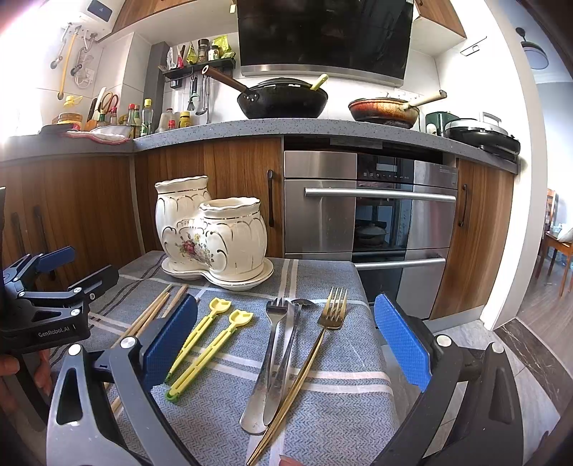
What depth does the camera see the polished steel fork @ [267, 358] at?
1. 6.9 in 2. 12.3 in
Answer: 1
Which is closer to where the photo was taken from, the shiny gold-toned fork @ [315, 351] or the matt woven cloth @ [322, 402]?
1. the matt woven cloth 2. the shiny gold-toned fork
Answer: 1
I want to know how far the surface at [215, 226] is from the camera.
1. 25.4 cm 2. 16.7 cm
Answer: 1
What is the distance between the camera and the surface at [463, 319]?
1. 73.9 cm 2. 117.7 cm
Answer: 1
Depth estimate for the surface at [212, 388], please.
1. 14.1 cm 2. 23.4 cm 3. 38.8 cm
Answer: 1
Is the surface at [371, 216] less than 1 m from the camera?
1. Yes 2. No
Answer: 1
